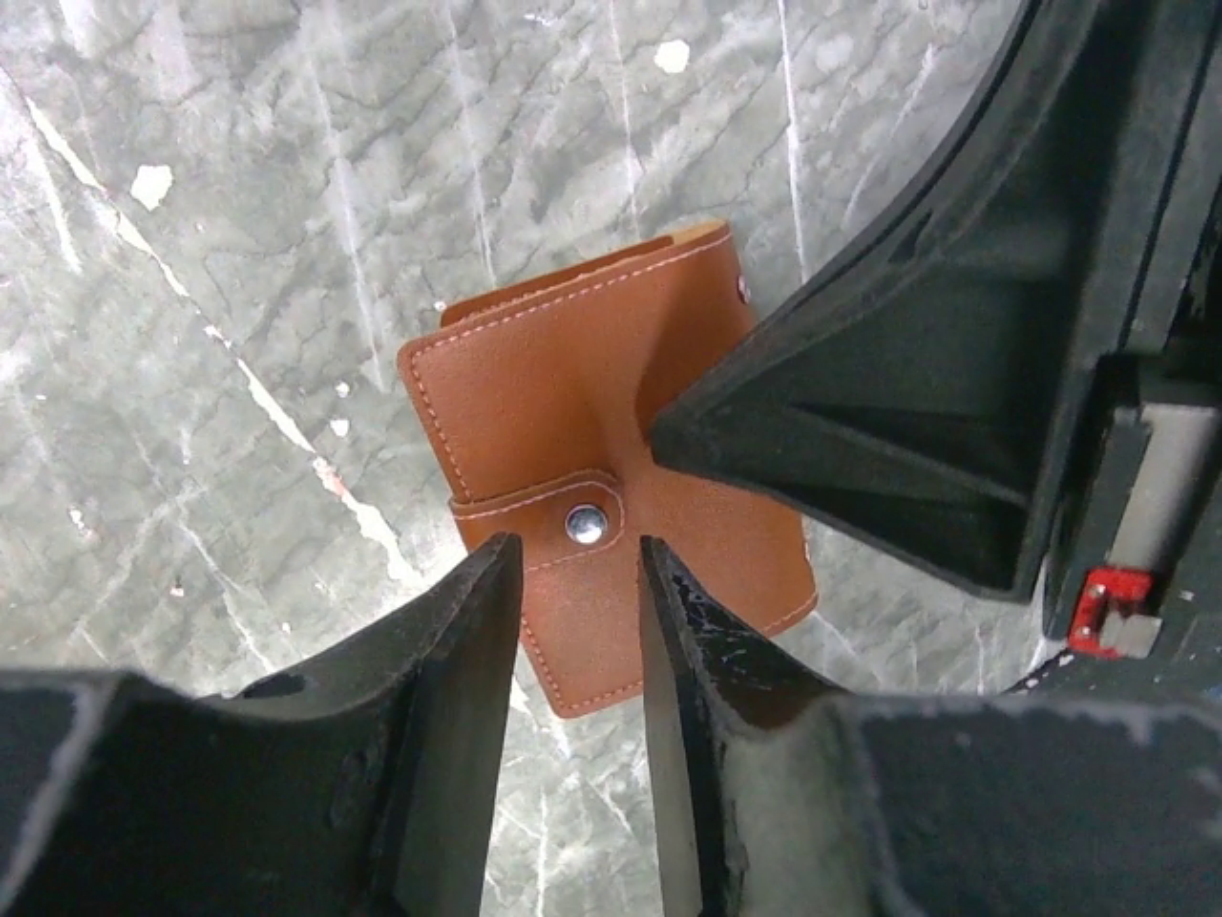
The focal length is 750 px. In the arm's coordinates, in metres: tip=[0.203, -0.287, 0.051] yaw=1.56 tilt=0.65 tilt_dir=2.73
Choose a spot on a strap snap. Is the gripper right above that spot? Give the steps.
Strap snap: at (585, 518)
Spot straight below the gripper: (585, 516)
Error right in the image: about -0.001 m
Error up in the image: about -0.001 m
Image right, in the arm's axes = (cos(yaw), sin(yaw)) = (cos(1.56), sin(1.56)) = (0.011, 1.000)
Image up, in the arm's axes = (-sin(yaw), cos(yaw)) = (-1.000, 0.011)
Move = error right * image right + error up * image up = -0.001 * (0.011, 1.000) + (-0.001) * (-1.000, 0.011) = (0.001, -0.001) m
Goal = tip + move = (0.203, -0.287) + (0.001, -0.001) = (0.204, -0.288) m
Length of the move = sqrt(0.001^2 + (-0.001)^2) = 0.001 m
Lined up (within 0.02 m)? 0.001 < 0.02, so yes
